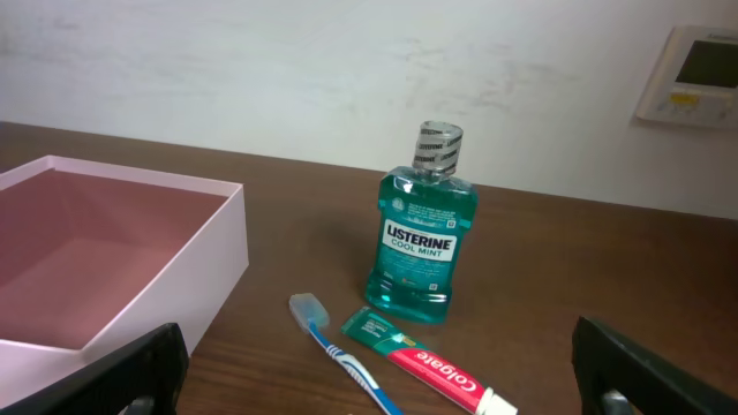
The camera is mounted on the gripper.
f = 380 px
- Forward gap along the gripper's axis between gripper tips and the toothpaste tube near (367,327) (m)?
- 0.170 metres
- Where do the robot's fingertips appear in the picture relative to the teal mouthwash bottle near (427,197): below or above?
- below
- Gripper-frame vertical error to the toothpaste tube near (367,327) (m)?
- down: 0.151 metres
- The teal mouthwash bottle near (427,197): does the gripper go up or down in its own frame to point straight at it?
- down
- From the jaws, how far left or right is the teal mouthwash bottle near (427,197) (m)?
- right: 0.044 metres
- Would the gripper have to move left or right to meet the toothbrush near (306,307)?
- left
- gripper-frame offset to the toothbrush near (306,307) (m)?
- left: 0.054 metres, down: 0.146 metres, forward: 0.190 metres
